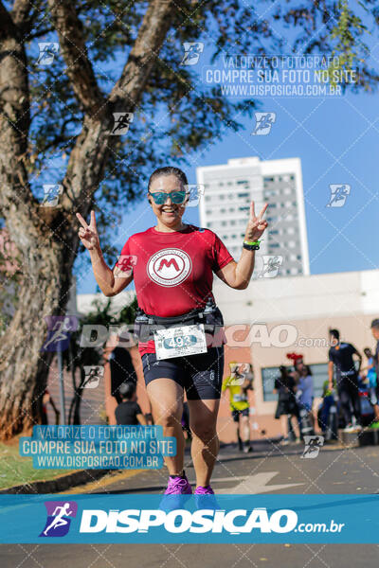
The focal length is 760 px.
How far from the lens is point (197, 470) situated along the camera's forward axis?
4.06m

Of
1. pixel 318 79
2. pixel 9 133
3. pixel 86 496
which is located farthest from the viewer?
pixel 9 133

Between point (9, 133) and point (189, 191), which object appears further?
point (9, 133)

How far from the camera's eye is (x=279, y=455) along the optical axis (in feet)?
36.6

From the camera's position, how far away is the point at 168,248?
13.0 feet

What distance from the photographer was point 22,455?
30.5 ft

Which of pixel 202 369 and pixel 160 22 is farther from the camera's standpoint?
pixel 160 22

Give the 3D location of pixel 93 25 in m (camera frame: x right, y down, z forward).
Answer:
(-1.69, -4.55, 13.35)

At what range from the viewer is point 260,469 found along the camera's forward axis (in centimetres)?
907

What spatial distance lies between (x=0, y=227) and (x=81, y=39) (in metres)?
3.77

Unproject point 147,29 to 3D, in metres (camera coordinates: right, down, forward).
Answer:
(-0.61, -3.71, 11.07)

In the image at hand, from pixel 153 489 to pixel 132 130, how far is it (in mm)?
7693

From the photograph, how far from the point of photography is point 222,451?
47.9ft

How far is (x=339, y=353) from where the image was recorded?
11180 millimetres

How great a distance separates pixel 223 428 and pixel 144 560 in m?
28.2

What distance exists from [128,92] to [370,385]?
550 centimetres

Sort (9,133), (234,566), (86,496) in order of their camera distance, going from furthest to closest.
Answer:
1. (9,133)
2. (86,496)
3. (234,566)

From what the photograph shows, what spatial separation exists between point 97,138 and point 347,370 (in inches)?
196

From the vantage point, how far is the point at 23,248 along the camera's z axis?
10.4 metres

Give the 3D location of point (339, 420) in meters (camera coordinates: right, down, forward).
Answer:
(2.63, 2.39, 13.29)

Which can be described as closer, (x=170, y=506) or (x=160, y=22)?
(x=170, y=506)

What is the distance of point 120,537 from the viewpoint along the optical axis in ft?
13.7

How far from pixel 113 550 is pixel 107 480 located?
5.27 metres
